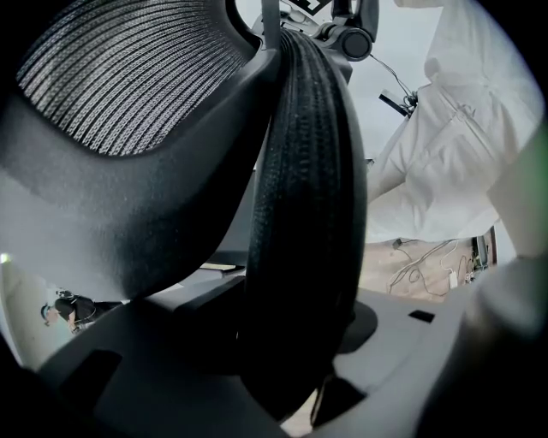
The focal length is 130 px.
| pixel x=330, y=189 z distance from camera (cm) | 6 |
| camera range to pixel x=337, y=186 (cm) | 6 |
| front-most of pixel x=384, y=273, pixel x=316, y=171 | pixel x=316, y=171 |
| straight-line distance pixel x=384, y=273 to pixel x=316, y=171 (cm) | 110 |
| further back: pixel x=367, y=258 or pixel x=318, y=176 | pixel x=367, y=258 |
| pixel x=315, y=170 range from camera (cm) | 6 |
